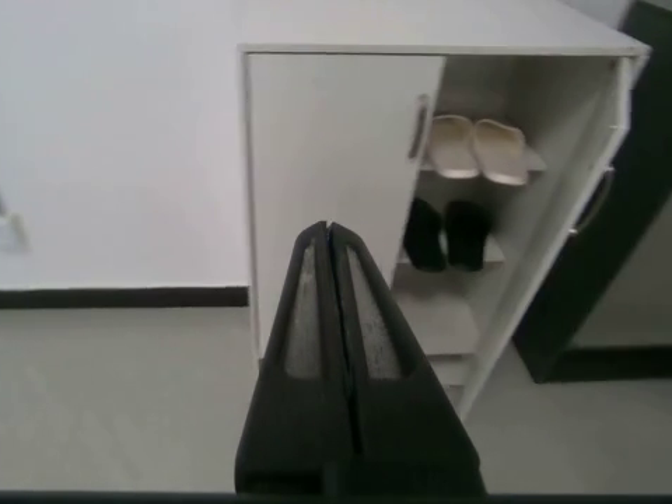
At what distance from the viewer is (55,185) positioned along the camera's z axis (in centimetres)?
92.8

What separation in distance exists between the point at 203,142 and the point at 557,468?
101.2 centimetres

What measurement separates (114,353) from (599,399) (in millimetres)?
1186

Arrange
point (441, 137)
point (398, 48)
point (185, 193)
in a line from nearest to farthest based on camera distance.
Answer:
point (398, 48)
point (441, 137)
point (185, 193)

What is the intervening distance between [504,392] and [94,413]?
3.134 ft

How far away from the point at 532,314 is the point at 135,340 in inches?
38.27

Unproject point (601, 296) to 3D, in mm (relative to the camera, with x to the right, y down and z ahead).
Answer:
(492, 83, 906)

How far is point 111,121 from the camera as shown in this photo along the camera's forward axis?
2.805 ft

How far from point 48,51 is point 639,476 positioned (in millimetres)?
1446

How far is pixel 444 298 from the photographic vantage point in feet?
3.756

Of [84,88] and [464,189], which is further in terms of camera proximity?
[464,189]

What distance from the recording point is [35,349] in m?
1.062

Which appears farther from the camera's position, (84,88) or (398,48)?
(84,88)

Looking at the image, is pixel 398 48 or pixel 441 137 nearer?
pixel 398 48

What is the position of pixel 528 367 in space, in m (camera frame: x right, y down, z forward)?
(0.462, 0.280, 1.158)

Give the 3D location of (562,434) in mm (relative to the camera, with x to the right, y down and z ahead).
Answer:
(508, 413, 1084)

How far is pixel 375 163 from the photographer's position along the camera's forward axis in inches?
26.37

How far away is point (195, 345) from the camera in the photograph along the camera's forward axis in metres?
1.122

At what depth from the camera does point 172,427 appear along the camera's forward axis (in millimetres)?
966

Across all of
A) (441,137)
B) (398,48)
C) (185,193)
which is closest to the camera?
(398,48)

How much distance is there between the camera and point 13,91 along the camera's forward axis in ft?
2.593

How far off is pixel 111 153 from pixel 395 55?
2.038 feet

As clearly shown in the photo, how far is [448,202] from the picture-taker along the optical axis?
1073 mm
